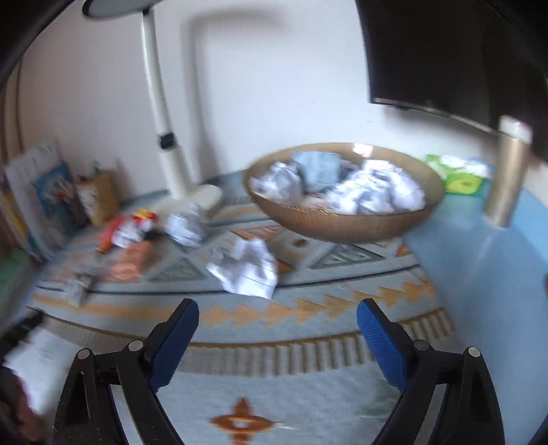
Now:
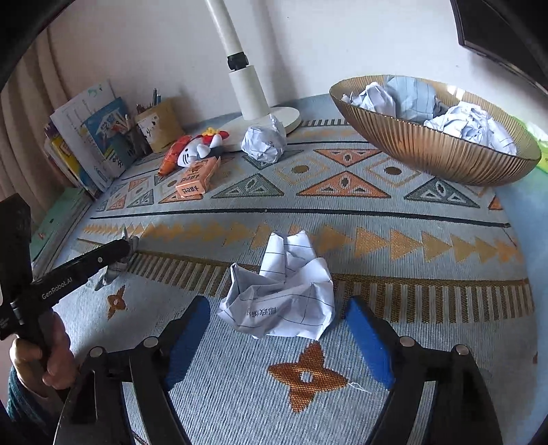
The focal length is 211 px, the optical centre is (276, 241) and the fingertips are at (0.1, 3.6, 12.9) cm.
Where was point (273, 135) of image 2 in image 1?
[196, 223]
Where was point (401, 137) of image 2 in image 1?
[299, 222]
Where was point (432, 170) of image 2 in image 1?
[333, 241]
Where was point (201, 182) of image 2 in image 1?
[135, 265]
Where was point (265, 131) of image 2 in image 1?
[189, 219]
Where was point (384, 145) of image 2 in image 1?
[288, 227]
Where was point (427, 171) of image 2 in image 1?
[330, 242]
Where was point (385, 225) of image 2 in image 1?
[291, 296]
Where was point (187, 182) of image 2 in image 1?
[123, 265]
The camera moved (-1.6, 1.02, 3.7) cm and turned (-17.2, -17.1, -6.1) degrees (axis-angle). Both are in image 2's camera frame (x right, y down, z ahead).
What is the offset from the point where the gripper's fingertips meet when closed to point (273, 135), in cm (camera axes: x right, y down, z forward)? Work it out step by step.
Same point in image 1: (196, 223)
Lens distortion: too large to triangulate
Estimated depth ≈ 21.8 cm
Right of the camera ≈ -0.4 cm
Down from the camera ≈ -12.1 cm
From the fingertips = (right, down, depth) - fingertips = (-0.4, -12.1, 21.8) - (0.1, 3.6, 12.9) = (-0.5, -15.7, 8.9) cm
If I closed now, would that point be between the fingertips? no
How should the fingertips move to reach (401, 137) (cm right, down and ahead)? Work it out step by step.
Same point in image 1: (299, 222)
Lens distortion: too large to triangulate
Estimated depth ≈ 12.1 cm
Right of the camera ≈ 9.1 cm
Down from the camera ≈ -7.7 cm
From the fingertips = (right, down, depth) - fingertips = (9.1, -7.7, 12.1) - (0.1, 3.6, 12.9) = (9.0, -11.3, -0.8) cm
If I closed now, would that point be between the fingertips? no
